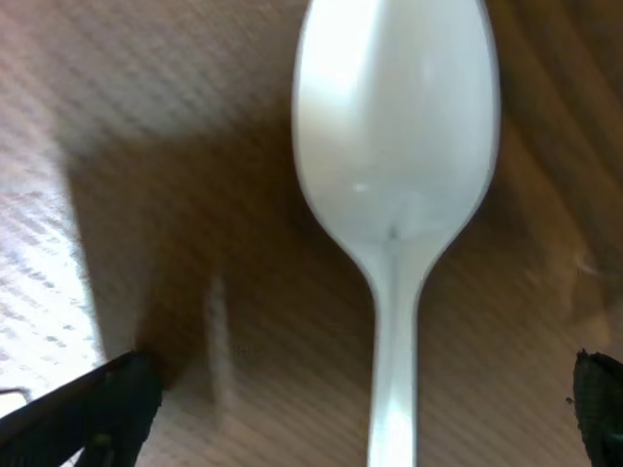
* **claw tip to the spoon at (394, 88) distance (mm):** 60
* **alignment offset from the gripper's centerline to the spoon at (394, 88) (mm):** right by 7, then up by 58
